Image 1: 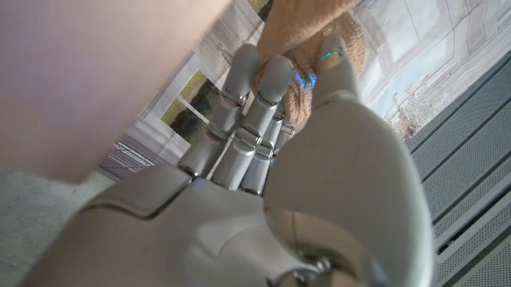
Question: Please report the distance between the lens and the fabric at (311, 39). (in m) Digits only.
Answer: 0.104

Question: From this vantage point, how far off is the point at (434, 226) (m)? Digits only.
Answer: 1.004

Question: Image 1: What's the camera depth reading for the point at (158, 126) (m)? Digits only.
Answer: 0.489

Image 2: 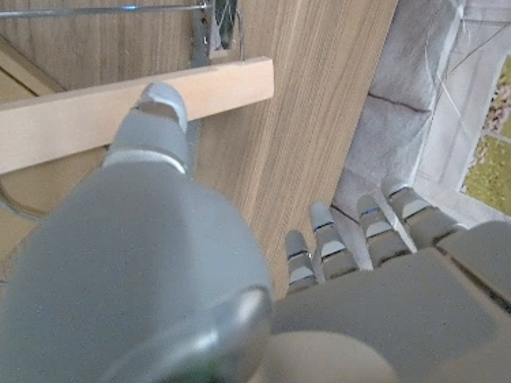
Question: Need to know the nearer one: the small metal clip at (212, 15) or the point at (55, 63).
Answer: small metal clip at (212, 15)

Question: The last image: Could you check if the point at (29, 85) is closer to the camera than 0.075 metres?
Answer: no

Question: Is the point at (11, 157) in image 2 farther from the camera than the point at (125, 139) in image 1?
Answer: no

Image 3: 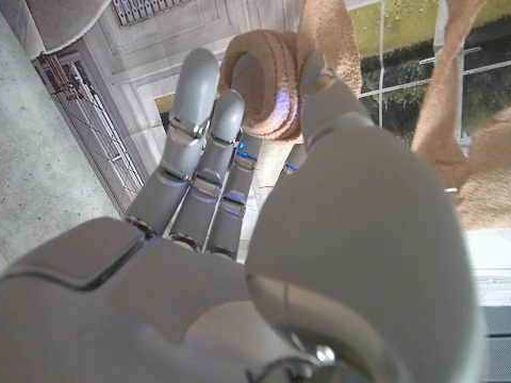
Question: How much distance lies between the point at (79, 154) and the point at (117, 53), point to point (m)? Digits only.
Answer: 0.339

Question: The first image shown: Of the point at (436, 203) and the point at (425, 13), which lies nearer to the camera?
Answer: point at (425, 13)

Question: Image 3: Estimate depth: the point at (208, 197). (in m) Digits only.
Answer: 0.118

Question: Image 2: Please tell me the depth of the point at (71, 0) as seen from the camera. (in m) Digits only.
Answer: 0.223

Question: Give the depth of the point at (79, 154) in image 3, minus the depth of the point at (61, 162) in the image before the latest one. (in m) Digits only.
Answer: 0.437

